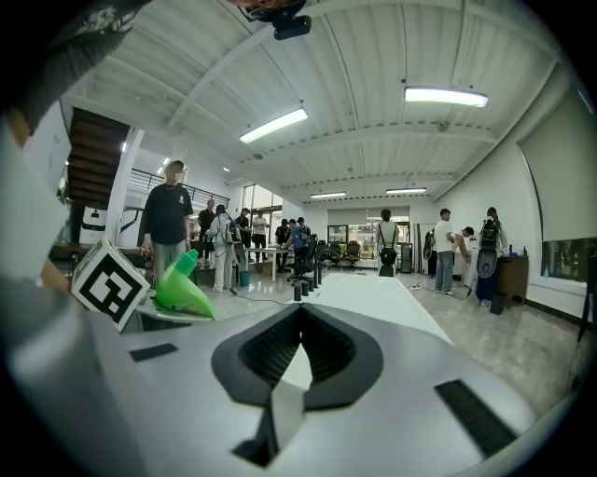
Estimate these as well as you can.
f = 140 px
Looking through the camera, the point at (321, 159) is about 3147 mm away.
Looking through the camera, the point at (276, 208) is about 5638 mm away.
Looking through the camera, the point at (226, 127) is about 1910 mm away.
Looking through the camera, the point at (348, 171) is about 3588 mm away.
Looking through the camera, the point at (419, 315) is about 548 mm away.
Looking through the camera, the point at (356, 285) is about 1190 mm away.
